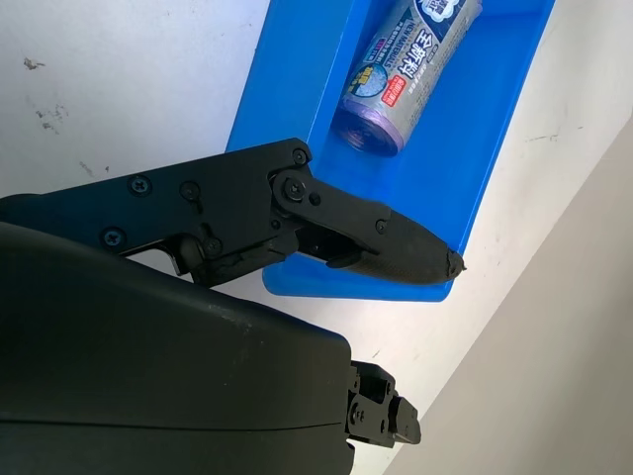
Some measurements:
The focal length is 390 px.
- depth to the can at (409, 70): 21.1 centimeters
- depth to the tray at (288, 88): 17.3 centimeters
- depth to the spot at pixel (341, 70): 15.7 centimeters
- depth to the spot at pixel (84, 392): 5.1 centimeters
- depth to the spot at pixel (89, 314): 5.2 centimeters
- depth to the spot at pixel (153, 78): 17.9 centimeters
